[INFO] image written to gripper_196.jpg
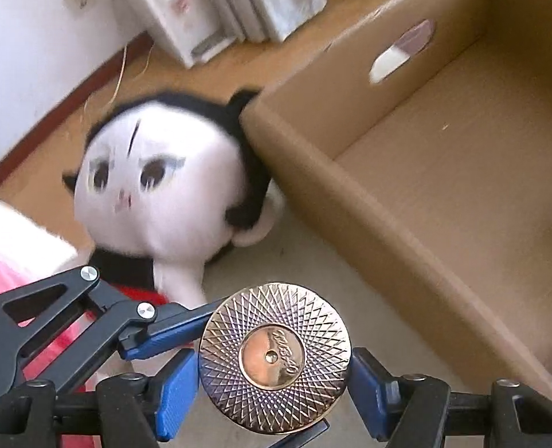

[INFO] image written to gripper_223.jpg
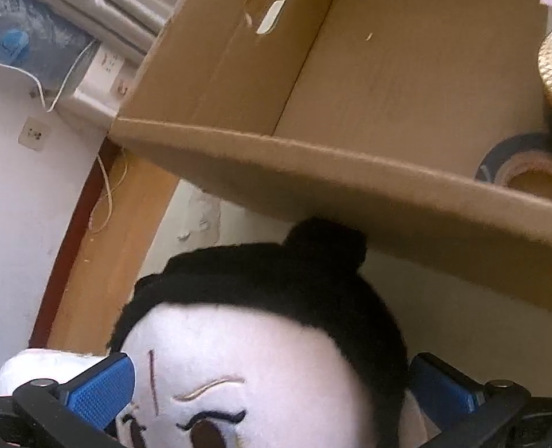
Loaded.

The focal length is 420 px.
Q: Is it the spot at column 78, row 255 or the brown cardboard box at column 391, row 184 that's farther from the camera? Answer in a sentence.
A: Between the spot at column 78, row 255 and the brown cardboard box at column 391, row 184, the object deeper in the scene is the spot at column 78, row 255.
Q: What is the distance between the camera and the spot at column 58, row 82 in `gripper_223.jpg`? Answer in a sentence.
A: Relative to the camera, the spot at column 58, row 82 in `gripper_223.jpg` sits at a depth of 96.3 cm.
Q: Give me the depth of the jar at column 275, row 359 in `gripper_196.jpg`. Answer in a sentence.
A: The depth of the jar at column 275, row 359 in `gripper_196.jpg` is 12.0 cm.
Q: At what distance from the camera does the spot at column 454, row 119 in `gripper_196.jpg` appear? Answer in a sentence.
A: By my estimate, the spot at column 454, row 119 in `gripper_196.jpg` is 33.6 cm from the camera.
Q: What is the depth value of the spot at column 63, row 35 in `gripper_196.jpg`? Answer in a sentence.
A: The estimated depth of the spot at column 63, row 35 in `gripper_196.jpg` from the camera is 110.0 cm.
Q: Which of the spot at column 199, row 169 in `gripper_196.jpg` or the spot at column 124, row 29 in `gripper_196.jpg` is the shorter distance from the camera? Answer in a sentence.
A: The nearer to the camera, of the spot at column 199, row 169 in `gripper_196.jpg` and the spot at column 124, row 29 in `gripper_196.jpg`, is the spot at column 199, row 169 in `gripper_196.jpg`.
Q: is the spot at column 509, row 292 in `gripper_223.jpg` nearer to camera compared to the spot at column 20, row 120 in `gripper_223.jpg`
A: yes
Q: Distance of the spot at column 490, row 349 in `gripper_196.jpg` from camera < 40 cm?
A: yes
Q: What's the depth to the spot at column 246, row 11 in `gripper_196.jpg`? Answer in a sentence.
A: In camera coordinates, the spot at column 246, row 11 in `gripper_196.jpg` has a depth of 105.8 cm.
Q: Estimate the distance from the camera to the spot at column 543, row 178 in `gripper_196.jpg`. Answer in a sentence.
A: Along the camera's viewing axis, the spot at column 543, row 178 in `gripper_196.jpg` is 29.6 cm out.
